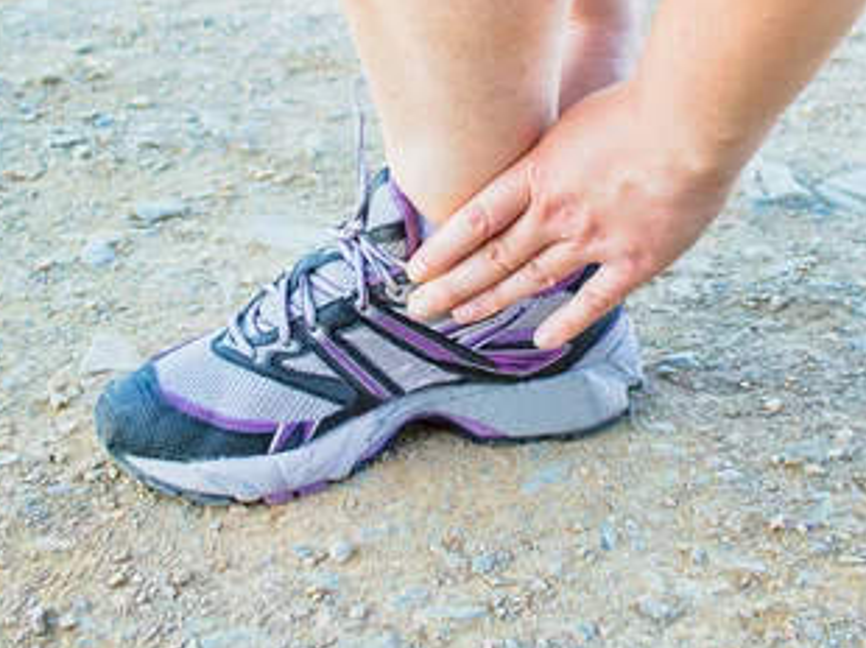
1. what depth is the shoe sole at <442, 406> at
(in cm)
113.9 cm
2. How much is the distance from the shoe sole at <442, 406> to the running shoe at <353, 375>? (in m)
0.048 m
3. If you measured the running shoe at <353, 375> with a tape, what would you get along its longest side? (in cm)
26.3 cm
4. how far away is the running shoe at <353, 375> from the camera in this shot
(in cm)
112.8 cm
